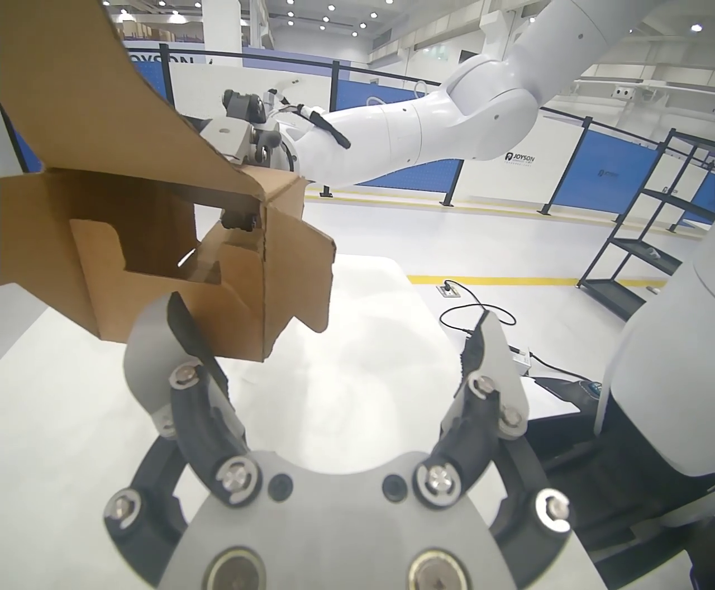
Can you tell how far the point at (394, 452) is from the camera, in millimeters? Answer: 273 millimeters
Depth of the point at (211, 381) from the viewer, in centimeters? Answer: 7.9 centimeters
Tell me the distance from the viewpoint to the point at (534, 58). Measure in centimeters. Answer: 27.5 centimeters
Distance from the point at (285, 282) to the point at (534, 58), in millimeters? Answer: 394 millimeters
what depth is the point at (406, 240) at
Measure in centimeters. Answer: 232.1 centimeters
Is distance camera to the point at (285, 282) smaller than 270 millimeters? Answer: Yes
